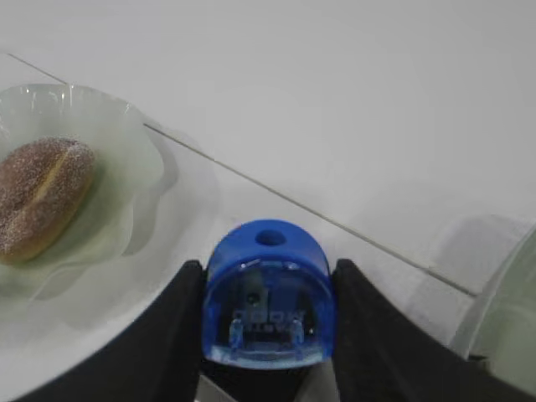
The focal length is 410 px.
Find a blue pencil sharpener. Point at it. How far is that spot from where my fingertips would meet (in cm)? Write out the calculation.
Where the fingertips would meet: at (265, 271), depth ~ 12.1 cm
Blue pencil sharpener: at (269, 305), depth ~ 10.6 cm
Forward = object depth - fingertip depth = 10.6 - 12.1 = -1.5 cm
Right of the fingertips ~ 0.1 cm
Down from the fingertips ~ 0.5 cm
Total distance = sqrt(forward**2 + right**2 + down**2) = sqrt((-1.5)**2 + 0.1**2 + 0.5**2) = 1.6 cm
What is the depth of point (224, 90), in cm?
47.4
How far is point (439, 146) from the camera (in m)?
0.425
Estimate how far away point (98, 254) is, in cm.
33.6
